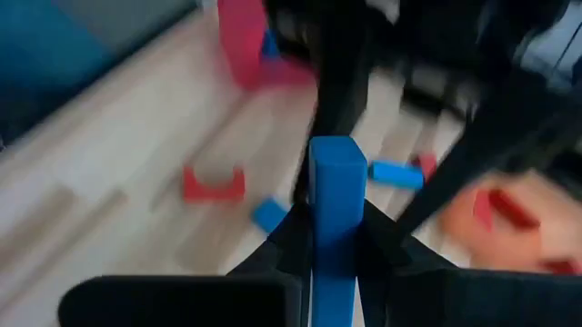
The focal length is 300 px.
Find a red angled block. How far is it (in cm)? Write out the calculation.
Pixel: (510, 209)
Endpoints: (489, 193), (533, 228)
Apparent span = √((533 - 489)² + (228 - 193)²) = 56 px
Real span ≈ 7.5 cm
Depth = focal length × real span / apparent span = 300 × 7.5 / 56 = 40.2 cm
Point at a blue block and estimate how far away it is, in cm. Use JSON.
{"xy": [338, 164], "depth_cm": 7.9}
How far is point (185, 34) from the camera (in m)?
0.392
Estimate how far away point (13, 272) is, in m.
0.244
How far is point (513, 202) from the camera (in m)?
0.415
